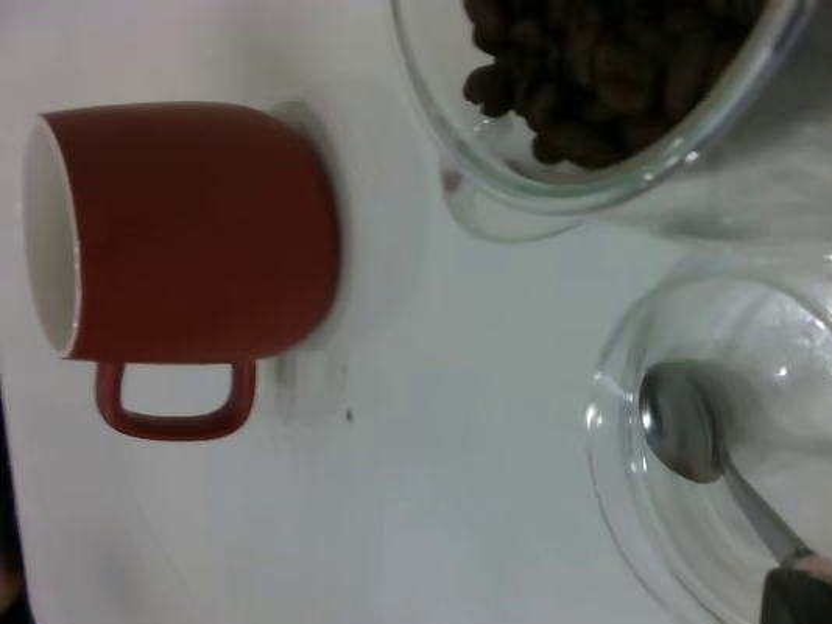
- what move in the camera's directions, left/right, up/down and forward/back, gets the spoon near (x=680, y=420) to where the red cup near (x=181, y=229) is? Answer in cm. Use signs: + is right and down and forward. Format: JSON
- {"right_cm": -13.9, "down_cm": -5.7, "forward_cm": 9.4}
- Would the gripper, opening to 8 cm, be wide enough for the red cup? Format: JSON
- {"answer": false}
